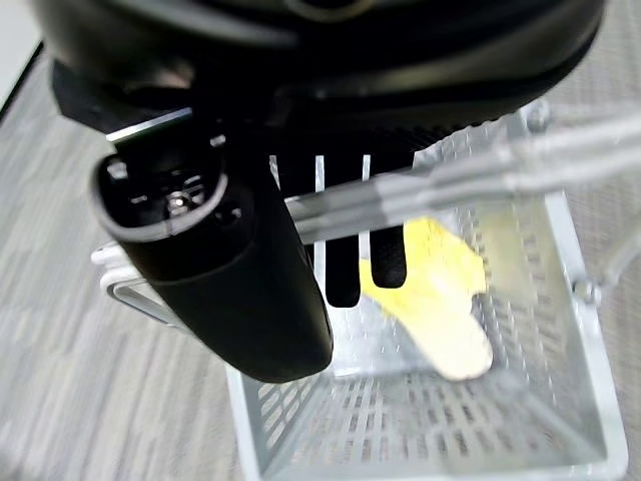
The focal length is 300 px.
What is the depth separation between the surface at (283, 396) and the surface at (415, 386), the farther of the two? approx. 47 mm
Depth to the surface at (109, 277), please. approx. 135 mm
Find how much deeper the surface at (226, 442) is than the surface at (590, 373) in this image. approx. 530 mm
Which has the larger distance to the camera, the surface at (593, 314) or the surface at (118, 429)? the surface at (118, 429)
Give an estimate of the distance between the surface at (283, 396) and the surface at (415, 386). approx. 143 mm
